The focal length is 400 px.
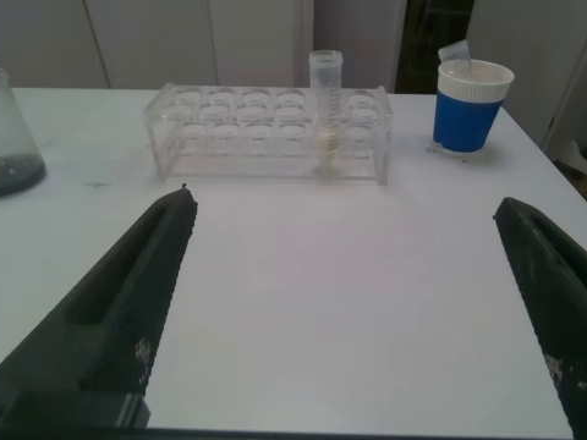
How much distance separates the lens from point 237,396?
0.787 feet

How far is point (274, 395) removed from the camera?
0.786 ft

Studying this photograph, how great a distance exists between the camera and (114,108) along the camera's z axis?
565 millimetres

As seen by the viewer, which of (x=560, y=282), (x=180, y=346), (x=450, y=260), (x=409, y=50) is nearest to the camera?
(x=560, y=282)

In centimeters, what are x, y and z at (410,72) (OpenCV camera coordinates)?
(78.3, -98.4, 262.1)

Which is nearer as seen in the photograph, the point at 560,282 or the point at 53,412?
the point at 53,412

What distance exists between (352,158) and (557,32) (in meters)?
1.341

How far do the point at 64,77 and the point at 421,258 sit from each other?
1444 mm

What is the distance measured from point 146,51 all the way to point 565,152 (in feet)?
5.619

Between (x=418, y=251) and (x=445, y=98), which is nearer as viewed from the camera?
(x=418, y=251)

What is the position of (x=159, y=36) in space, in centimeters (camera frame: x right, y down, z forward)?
(-43.5, -60.0, 131.7)

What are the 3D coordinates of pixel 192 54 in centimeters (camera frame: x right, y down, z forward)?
(-33.4, -55.2, 134.2)

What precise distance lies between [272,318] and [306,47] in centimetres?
94.5

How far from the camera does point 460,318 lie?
27.8 cm

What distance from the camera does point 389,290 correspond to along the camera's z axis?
300 millimetres

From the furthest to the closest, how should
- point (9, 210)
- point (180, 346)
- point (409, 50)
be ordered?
point (409, 50)
point (9, 210)
point (180, 346)

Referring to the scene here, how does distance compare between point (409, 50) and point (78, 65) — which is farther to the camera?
point (409, 50)

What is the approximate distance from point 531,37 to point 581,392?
5.347ft

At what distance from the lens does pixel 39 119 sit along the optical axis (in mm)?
545

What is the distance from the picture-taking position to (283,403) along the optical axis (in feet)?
0.772

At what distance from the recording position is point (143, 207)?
0.389 metres

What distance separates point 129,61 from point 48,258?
4.088ft

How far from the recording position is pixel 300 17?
3.298 feet
